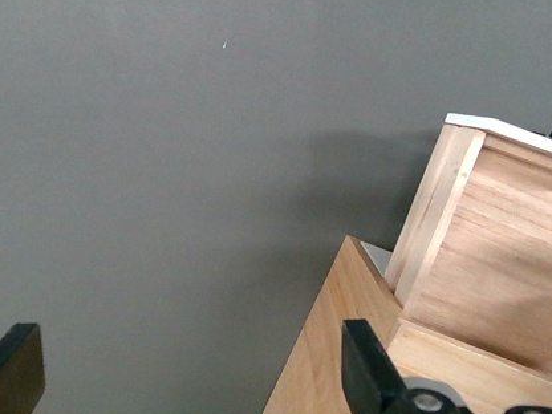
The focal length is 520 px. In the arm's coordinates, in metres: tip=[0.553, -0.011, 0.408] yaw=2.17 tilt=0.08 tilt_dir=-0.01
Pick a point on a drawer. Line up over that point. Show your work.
Drawer: at (522, 248)
Where the gripper would land: (235, 158)
Error right in the image ≈ 0.266 m
Error up in the image ≈ -0.070 m
Image right, in the arm's axes = (cos(yaw), sin(yaw)) = (cos(2.17), sin(2.17)) = (-0.564, 0.826)
Image up, in the arm's axes = (-sin(yaw), cos(yaw)) = (-0.826, -0.564)
Move = error right × image right + error up × image up = 0.266 × (-0.564, 0.826) + (-0.070) × (-0.826, -0.564) = (-0.092, 0.259) m
Target = tip + move = (0.553, -0.011) + (-0.092, 0.259) = (0.461, 0.248) m
Length of the move = √((-0.092)² + 0.259²) = 0.275 m
Lined up before moving (within 0.02 m)? 0.275 ≥ 0.02, so no
